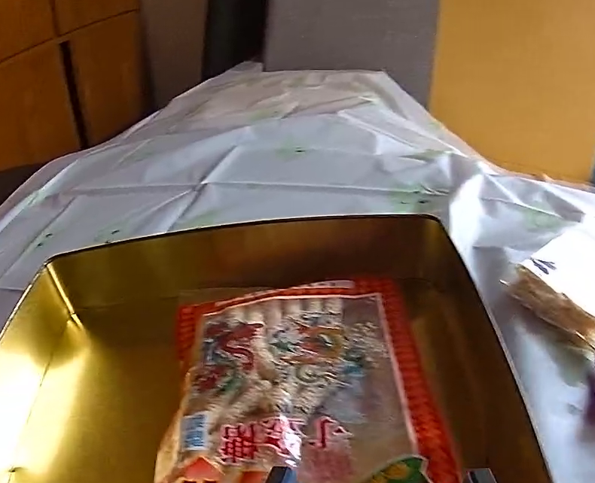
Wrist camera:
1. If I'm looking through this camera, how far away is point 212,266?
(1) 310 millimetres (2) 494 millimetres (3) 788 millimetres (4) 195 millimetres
1
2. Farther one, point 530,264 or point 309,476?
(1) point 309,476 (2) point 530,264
2
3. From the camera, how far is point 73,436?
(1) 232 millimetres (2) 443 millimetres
1
